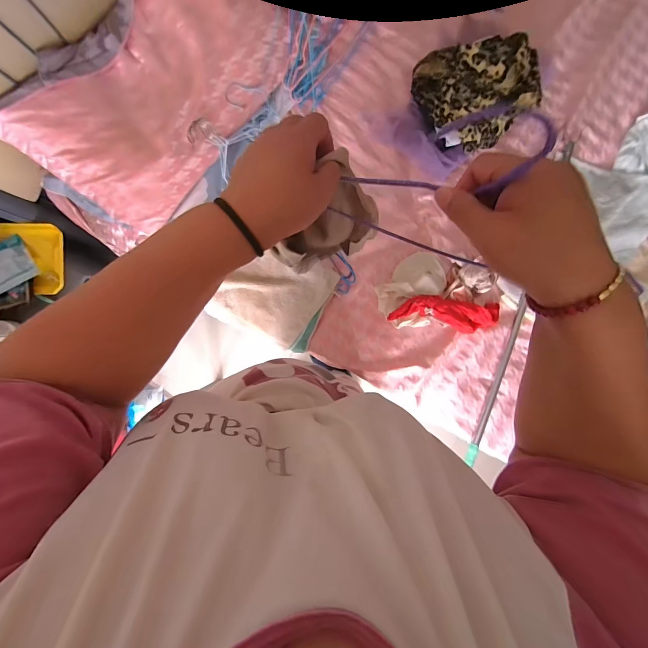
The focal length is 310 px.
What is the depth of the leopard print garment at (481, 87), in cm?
73.1
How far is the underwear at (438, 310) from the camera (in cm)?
83.0
